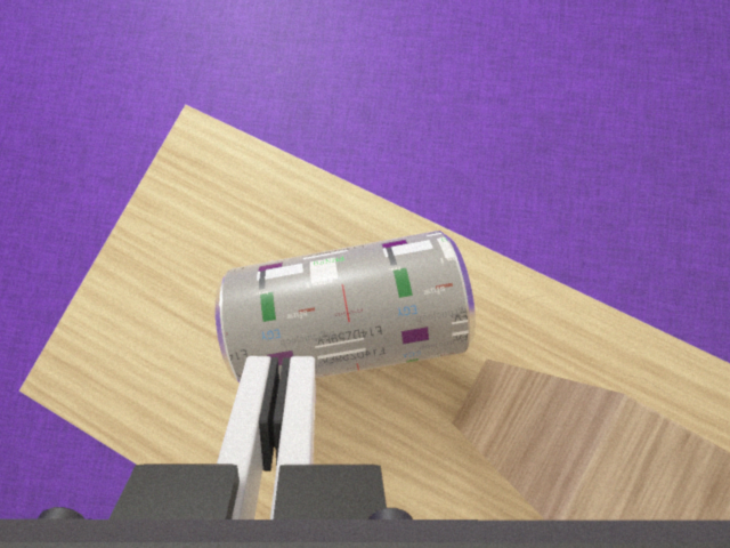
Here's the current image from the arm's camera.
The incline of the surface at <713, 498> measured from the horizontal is 0 deg.
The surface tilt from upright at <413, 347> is 41 deg.
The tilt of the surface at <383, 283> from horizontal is 13 deg.
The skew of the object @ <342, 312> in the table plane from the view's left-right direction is 11 deg.
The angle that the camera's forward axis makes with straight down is 8 deg.
